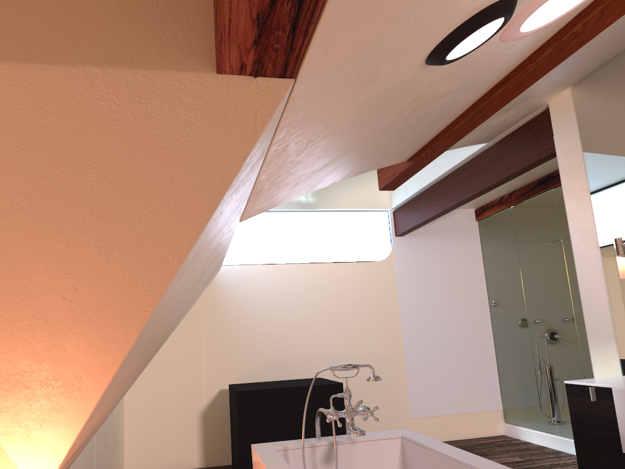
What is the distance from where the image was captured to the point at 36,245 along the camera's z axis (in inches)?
42.5

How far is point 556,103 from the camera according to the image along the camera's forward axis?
334 centimetres

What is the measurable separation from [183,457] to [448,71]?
4.64m

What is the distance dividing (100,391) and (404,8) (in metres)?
1.33

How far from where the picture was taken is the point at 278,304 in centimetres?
556

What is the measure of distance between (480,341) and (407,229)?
153 cm

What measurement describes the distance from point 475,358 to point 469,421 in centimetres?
67

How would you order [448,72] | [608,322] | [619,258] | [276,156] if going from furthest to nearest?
[608,322], [619,258], [448,72], [276,156]

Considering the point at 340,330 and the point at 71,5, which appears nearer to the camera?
the point at 71,5

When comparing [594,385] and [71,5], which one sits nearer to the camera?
[71,5]

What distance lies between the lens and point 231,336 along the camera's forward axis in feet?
17.7

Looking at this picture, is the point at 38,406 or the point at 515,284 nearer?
the point at 38,406

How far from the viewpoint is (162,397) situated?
517 cm

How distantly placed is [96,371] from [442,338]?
4849 mm

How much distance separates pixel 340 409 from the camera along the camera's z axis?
441cm

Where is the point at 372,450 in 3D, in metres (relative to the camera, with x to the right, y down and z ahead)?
(0.29, 0.94, 2.60)

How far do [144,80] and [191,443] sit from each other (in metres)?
4.88

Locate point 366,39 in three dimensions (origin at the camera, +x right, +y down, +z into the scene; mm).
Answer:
(92, -368, 918)

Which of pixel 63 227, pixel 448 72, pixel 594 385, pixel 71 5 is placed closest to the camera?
pixel 71 5

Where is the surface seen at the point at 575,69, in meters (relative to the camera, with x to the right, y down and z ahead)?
(1.32, -0.94, 2.72)

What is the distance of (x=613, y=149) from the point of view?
114 inches

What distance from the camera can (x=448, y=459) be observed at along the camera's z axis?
2.16 meters

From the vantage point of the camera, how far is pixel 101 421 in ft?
8.35
